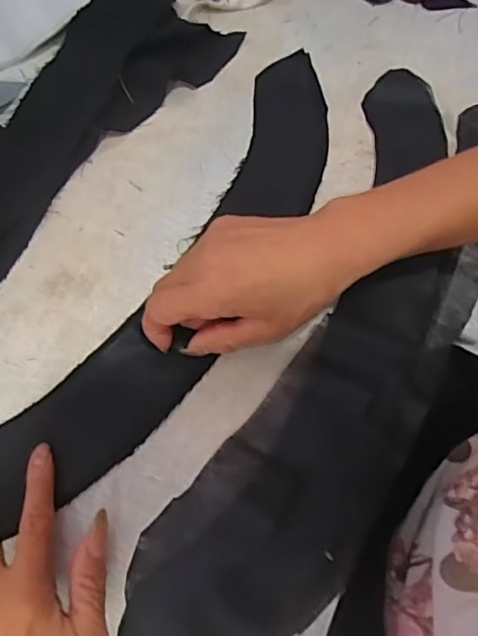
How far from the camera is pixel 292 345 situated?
379 millimetres

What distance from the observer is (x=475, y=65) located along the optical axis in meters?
0.512

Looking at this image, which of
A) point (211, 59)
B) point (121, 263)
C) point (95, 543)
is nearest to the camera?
point (95, 543)

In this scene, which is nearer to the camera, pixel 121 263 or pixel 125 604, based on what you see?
pixel 125 604

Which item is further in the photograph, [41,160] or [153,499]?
[41,160]

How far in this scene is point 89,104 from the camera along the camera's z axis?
17.19 inches

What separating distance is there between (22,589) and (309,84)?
41.6 cm

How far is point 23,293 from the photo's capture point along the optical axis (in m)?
0.382

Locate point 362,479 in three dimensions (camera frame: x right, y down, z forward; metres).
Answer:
(0.066, 0.087, 0.351)

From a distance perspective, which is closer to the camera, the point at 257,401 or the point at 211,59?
the point at 257,401

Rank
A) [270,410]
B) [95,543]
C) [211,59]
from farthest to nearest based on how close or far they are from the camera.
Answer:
[211,59] > [270,410] > [95,543]

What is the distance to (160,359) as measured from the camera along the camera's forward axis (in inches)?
14.51

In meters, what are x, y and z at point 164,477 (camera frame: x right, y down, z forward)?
(-0.045, 0.090, 0.348)

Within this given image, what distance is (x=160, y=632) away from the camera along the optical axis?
310mm

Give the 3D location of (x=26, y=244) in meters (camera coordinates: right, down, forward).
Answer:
(-0.153, -0.053, 0.398)

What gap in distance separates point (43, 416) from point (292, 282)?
0.169m

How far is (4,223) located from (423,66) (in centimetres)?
38.3

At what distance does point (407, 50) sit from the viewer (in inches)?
20.19

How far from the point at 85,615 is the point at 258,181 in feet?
0.983

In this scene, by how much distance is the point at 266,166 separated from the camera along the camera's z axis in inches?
17.47

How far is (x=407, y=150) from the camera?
17.78 inches

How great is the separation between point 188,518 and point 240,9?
43.8 centimetres

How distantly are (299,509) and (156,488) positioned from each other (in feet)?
0.263
